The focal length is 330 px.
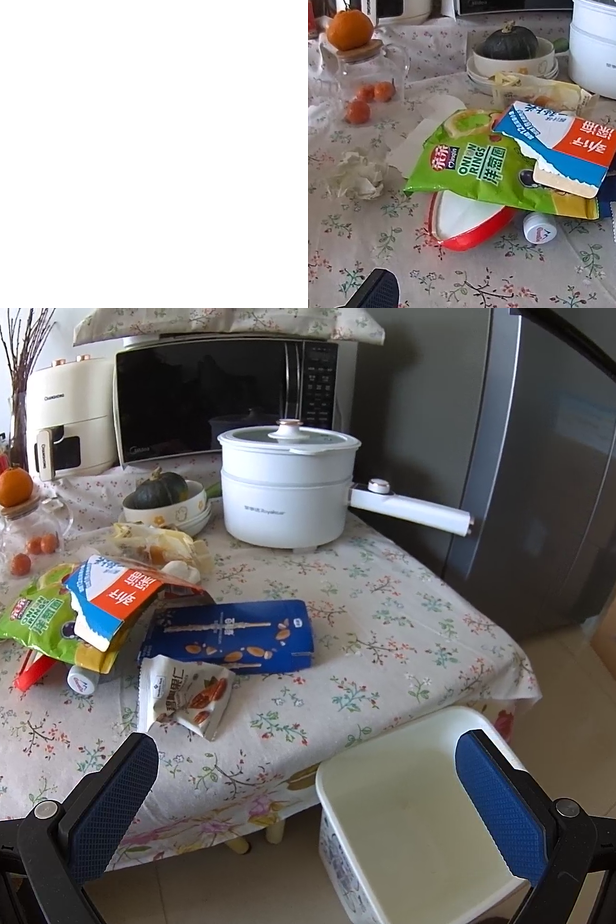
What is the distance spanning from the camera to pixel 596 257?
1.041 feet

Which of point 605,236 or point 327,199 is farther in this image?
point 327,199

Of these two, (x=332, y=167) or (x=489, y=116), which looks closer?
(x=489, y=116)

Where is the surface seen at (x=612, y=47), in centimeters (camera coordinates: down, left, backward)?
(-19.8, -26.1, -52.1)

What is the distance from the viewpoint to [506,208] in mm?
302

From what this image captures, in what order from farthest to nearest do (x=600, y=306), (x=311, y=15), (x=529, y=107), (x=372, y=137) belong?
(x=311, y=15)
(x=372, y=137)
(x=529, y=107)
(x=600, y=306)

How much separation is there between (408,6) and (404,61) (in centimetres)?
18.6

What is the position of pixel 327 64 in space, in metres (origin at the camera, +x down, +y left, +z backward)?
(-0.218, 0.337, -0.730)

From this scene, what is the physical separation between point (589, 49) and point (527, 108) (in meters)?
0.323

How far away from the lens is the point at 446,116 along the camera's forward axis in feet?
1.918

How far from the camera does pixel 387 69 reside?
0.588 meters

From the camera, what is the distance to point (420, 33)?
743mm

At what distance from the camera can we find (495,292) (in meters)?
0.301

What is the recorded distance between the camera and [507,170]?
28.7 centimetres

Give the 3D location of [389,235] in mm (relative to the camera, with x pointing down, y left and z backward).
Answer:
(94, 89, -377)

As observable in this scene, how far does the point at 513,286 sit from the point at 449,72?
598mm

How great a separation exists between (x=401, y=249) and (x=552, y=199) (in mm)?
185

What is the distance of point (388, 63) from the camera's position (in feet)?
1.949

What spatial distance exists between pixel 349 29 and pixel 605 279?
1.784ft

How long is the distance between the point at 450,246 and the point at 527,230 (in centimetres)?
8.0

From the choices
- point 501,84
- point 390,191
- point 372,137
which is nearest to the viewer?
point 390,191

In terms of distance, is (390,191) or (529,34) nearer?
(390,191)

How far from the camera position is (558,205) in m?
0.272
